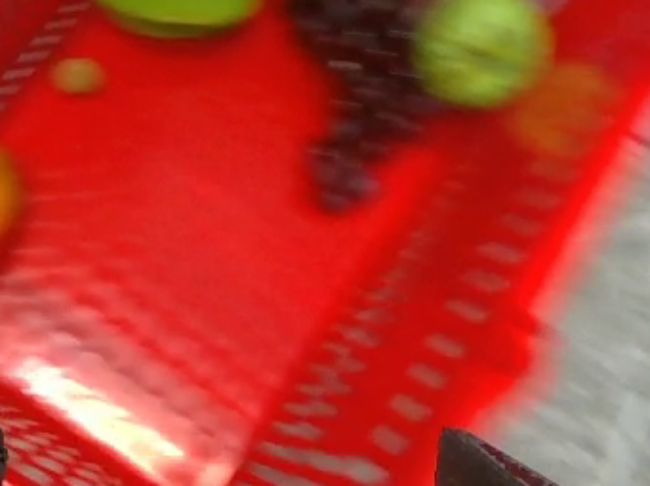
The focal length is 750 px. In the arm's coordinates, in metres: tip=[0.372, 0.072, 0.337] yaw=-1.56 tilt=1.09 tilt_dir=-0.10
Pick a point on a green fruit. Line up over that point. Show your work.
Green fruit: at (483, 48)
Where the gripper would land: (138, 482)
Offset right in the image ~ 0.186 m
Offset up in the image ~ 0.252 m
Image right, in the arm's axes = (cos(yaw), sin(yaw)) = (cos(-1.56), sin(-1.56)) = (0.011, -1.000)
Image up, in the arm's axes = (-sin(yaw), cos(yaw)) = (1.000, 0.011)
Move = offset right * image right + offset up * image up = 0.186 * (0.011, -1.000) + 0.252 * (1.000, 0.011) = (0.254, -0.183) m
Target = tip + move = (0.372, 0.072) + (0.254, -0.183) = (0.626, -0.111) m
Length of the move = sqrt(0.254**2 + (-0.183)**2) = 0.313 m
Lined up before the move (within 0.02 m)? 0.313 >= 0.02, so no
